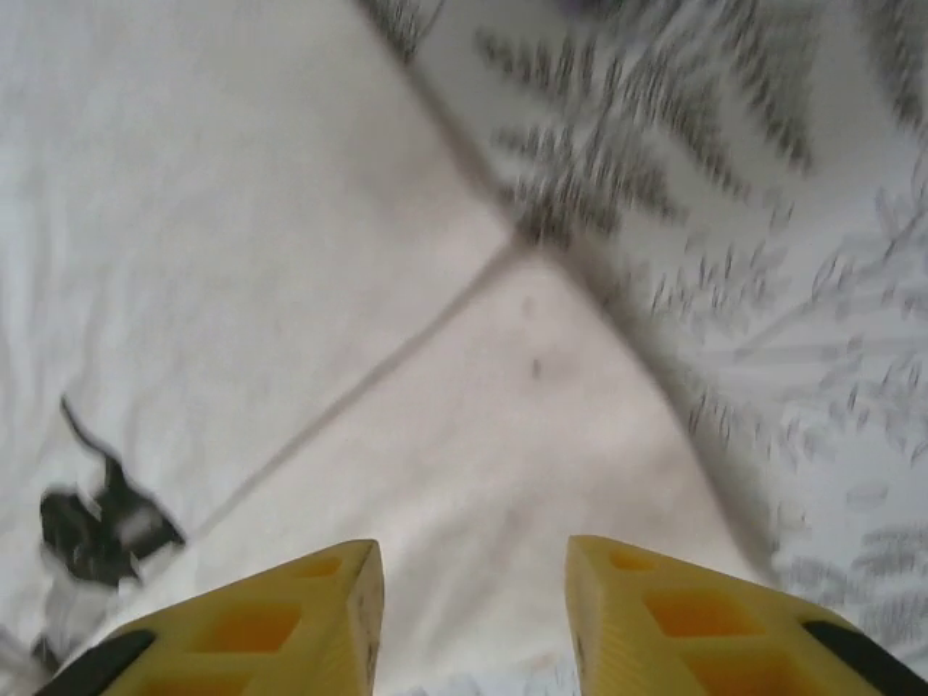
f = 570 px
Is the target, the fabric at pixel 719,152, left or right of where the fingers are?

right

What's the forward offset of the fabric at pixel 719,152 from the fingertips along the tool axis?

0.052 metres

